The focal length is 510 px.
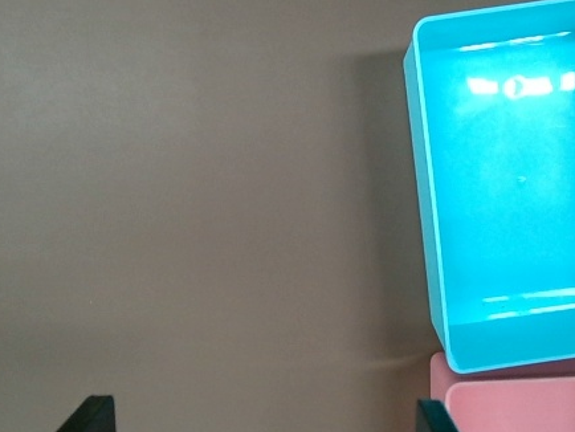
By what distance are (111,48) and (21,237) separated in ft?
0.74

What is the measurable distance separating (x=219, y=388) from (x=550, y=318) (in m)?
0.37

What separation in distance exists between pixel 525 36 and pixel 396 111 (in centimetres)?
15.0

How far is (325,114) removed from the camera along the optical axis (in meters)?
0.54

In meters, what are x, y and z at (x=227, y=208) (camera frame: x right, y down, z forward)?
(-0.064, -0.008, 0.553)

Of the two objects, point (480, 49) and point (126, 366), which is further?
point (126, 366)

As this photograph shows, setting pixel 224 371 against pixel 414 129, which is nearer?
pixel 414 129

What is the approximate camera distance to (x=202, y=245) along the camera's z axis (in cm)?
55.7

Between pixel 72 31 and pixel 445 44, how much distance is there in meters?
0.39

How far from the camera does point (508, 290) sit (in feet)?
1.81

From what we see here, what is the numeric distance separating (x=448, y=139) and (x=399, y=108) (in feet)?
0.20

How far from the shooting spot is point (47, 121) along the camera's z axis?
551 millimetres

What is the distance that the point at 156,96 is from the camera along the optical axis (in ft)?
1.78

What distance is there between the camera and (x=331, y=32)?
0.53 meters

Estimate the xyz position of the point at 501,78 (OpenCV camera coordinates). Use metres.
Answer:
(0.224, -0.143, 0.529)

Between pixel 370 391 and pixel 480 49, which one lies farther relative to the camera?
pixel 370 391

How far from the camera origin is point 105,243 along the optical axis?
561mm

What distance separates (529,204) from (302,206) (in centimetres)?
24.3

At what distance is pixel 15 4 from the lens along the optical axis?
0.54 meters

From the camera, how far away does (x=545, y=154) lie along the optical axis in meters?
0.54

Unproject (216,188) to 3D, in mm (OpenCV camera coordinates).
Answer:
(-75, -29, 551)
